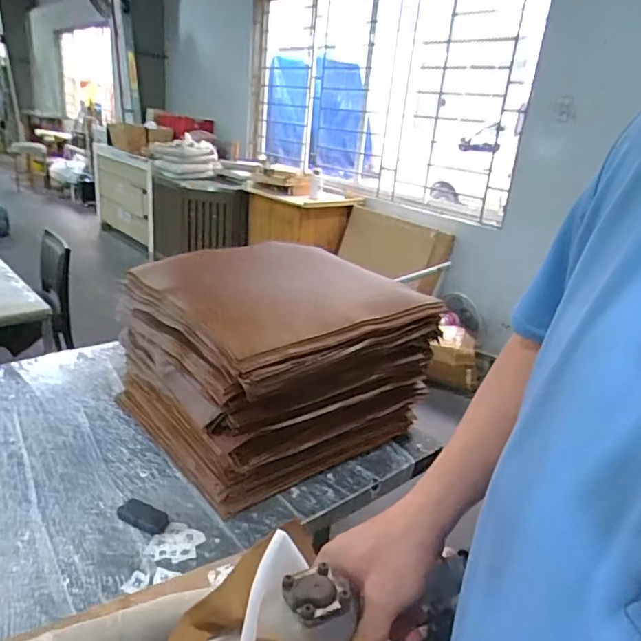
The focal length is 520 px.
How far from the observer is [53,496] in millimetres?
1121

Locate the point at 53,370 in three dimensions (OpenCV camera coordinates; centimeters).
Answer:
(-83.1, 15.5, 161.6)

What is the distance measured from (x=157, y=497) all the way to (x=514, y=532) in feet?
3.382

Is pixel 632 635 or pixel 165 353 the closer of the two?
pixel 632 635

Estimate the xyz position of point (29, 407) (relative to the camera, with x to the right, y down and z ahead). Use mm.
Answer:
(-793, 237, 1410)

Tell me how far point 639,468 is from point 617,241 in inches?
4.35

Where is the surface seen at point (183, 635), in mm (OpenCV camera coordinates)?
(-126, 292, 479)

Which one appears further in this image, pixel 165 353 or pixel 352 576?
pixel 165 353

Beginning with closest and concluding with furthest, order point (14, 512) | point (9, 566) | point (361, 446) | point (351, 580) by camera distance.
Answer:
point (351, 580), point (9, 566), point (14, 512), point (361, 446)

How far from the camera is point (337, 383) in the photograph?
115.8 cm

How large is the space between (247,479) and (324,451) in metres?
0.210

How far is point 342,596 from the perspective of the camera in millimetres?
382

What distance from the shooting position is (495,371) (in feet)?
1.519

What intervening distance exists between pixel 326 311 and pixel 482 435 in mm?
817

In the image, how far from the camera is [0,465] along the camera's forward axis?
1.198 m

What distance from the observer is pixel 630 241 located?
243mm

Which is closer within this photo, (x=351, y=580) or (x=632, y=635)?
(x=632, y=635)

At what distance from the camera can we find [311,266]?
1.440 meters

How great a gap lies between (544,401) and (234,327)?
34.12 inches

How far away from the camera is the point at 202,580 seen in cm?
62.1

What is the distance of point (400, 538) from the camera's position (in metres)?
0.406

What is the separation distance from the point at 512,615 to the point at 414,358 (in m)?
1.023

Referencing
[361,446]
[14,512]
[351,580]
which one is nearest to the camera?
[351,580]
